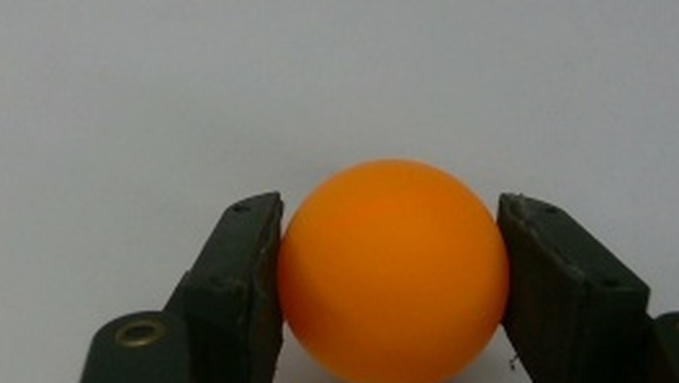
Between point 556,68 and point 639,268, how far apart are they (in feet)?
0.218

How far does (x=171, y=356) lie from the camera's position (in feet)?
0.207

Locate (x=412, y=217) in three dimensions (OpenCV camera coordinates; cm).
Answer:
(1.1, 0.4, 8.0)

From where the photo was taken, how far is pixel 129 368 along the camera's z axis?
6.1 centimetres

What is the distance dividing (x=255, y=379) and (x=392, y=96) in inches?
4.26

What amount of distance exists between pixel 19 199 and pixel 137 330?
9.2 cm

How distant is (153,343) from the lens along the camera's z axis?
6.5cm

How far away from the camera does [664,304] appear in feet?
0.451

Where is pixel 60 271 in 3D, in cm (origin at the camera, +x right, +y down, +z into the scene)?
(-6.6, 1.9, 13.3)

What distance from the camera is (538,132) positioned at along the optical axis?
161mm

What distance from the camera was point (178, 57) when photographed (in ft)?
0.543

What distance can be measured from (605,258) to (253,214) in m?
0.052

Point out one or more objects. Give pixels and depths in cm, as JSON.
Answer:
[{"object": "ball", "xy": [394, 273], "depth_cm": 7.7}]

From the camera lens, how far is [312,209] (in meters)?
0.085

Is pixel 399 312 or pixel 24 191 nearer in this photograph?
pixel 399 312

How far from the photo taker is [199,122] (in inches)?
6.11

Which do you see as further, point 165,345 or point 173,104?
point 173,104
